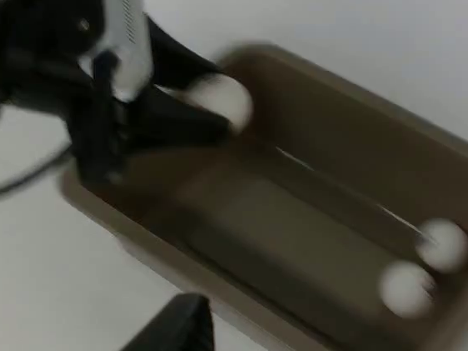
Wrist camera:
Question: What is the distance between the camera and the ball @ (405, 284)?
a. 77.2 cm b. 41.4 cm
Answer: b.

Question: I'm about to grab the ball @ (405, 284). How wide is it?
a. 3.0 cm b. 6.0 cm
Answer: a.

